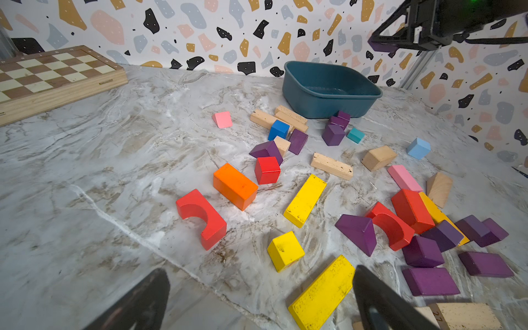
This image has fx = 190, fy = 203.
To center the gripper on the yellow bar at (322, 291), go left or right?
Right
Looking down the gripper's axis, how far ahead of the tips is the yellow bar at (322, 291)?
Approx. 5.7 cm
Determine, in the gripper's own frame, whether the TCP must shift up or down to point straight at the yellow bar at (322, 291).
Down
